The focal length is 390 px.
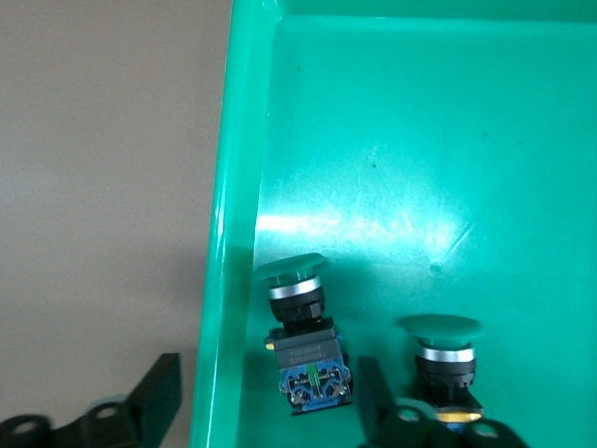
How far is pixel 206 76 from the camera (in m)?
0.241

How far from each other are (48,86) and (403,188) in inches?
9.25

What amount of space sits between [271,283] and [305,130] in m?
0.094

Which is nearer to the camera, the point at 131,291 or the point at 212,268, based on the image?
the point at 212,268

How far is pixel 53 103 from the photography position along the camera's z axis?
250mm

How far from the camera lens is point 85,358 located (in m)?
0.237

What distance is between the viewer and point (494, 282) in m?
0.218

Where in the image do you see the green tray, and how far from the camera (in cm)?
(231, 289), 21.7 cm

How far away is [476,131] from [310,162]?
0.319ft

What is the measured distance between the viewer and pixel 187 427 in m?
0.228

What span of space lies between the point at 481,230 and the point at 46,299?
267 millimetres

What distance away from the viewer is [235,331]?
22.1 cm

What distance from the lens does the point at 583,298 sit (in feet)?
0.700

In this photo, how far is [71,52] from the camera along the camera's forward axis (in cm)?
25.1

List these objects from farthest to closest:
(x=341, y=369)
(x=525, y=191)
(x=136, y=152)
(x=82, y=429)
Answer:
(x=136, y=152), (x=525, y=191), (x=341, y=369), (x=82, y=429)

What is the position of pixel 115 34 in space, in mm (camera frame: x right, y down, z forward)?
(-117, -122, 249)

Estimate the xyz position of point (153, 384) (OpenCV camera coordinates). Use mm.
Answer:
(-48, 54, 127)

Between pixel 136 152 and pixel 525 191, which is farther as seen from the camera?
pixel 136 152
